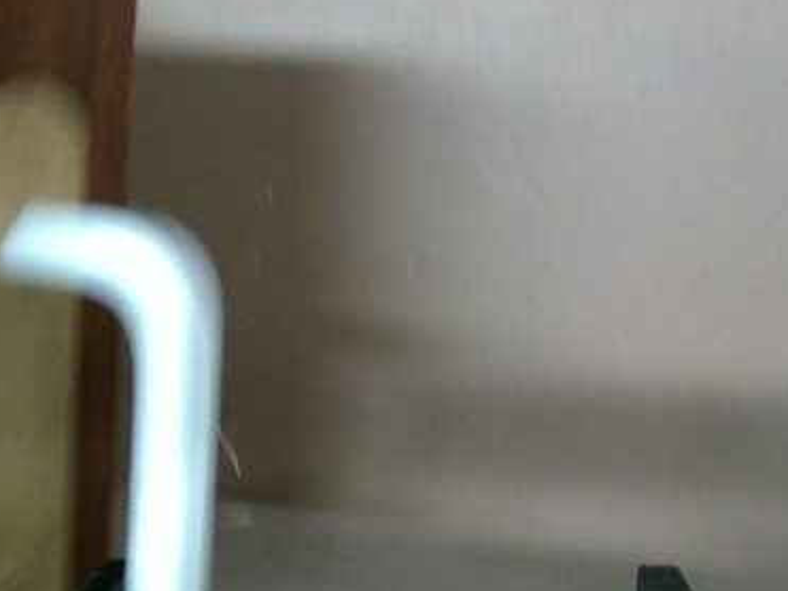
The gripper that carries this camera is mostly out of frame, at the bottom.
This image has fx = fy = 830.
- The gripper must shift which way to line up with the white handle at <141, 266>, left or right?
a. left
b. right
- a
